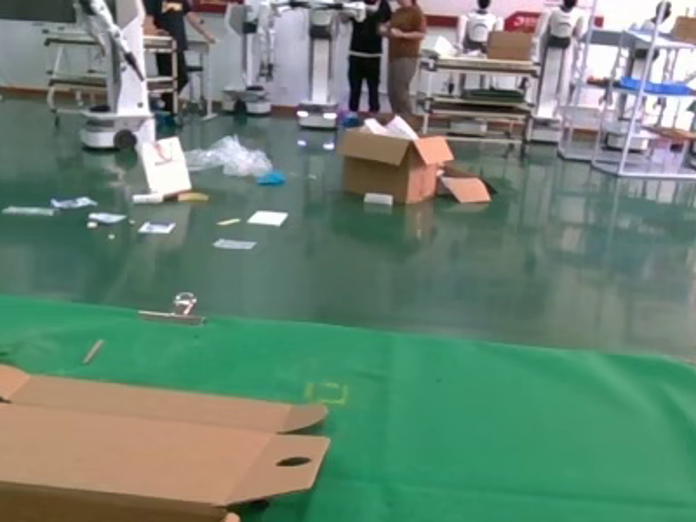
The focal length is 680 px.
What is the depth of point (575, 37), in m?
5.26
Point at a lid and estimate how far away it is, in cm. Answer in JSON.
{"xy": [14, 387], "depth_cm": 59.5}
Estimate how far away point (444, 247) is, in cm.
353.3
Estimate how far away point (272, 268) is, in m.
3.14
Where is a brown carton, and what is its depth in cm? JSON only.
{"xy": [390, 166], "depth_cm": 416.2}
